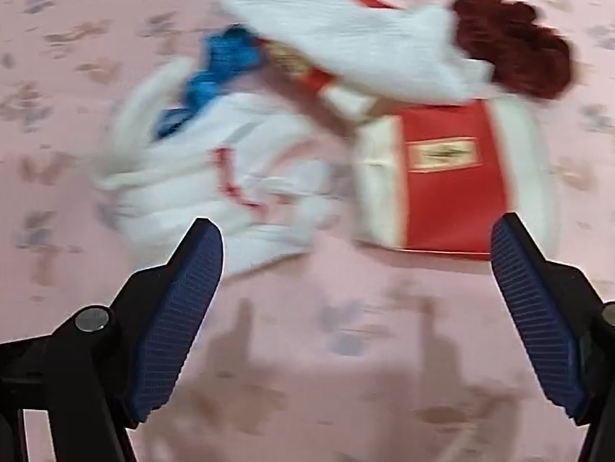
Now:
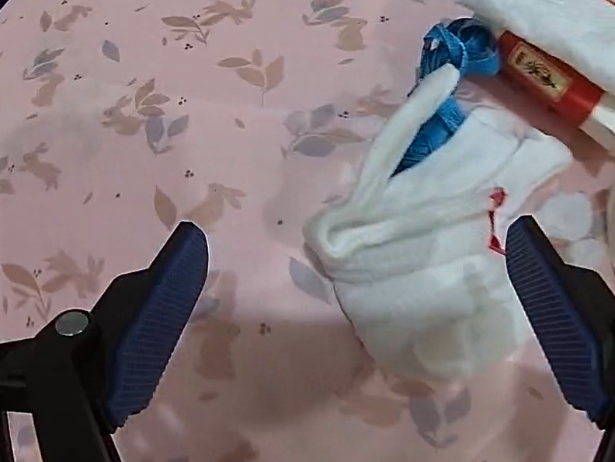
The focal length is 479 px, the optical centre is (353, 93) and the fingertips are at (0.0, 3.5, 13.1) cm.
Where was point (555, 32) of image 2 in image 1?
[281, 28]
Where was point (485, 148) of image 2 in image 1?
[225, 121]
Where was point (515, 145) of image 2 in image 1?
[260, 120]
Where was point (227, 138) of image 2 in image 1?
[73, 120]
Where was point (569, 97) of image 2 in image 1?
[307, 81]
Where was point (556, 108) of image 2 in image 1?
[306, 91]
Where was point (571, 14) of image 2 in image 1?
[302, 13]
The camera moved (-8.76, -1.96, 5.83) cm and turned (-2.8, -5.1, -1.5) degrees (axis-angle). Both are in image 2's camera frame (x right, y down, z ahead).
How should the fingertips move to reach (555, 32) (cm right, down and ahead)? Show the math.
In image 1: (281, 28)
Lens distortion: significant, but it mostly cancels in the depth
Without the rotation = (281, 28) rotated by (2.8, 5.1, 1.5) degrees = (326, 3)
Parallax in x = 326 − 555 = -229 px
Pixels from centre = 326 − 353 = -27 px
Depth = (focal length × move right − pixels from centre × move ahead) / parallax = (479 × (-8.76) − (-27) × 5.83) / (-229) = (-4196.04 − (-157.41)) / (-229) = -4038.63 / (-229) = 17.6 cm
Right of the camera ≈ 8.0 cm
Down from the camera ≈ -2.4 cm
From the fingertips = (right, down, depth) − fingertips = (8.0, -2.4, 17.6) − (0.0, 3.5, 13.1) = (8.0, -5.9, 4.5) cm
Between the fingers? no
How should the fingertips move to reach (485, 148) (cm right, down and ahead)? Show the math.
In image 1: (225, 121)
Lens distortion: small
Without the rotation = (225, 121) rotated by (2.8, 5.1, 1.5) degrees = (270, 94)
Parallax in x = 270 − 485 = -215 px
Pixels from centre = 270 − 353 = -83 px
Depth = (focal length × move right − pixels from centre × move ahead) / parallax = (479 × (-8.76) − (-83) × 5.83) / (-215) = (-4196.04 − (-483.89)) / (-215) = -3712.15 / (-215) = 17.3 cm
Right of the camera = (x − centre x) × depth / focal length = (485 − 353) × 17.3 / 479 = 4.8 cm
Down from the camera = (y − centre y) × depth / focal length = (148 − 93) × 17.3 / 479 = 2.0 cm
From the fingertips = (right, down, depth) − fingertips = (4.8, 2.0, 17.3) − (0.0, 3.5, 13.1) = (4.8, -1.5, 4.2) cm
Between the fingers? no
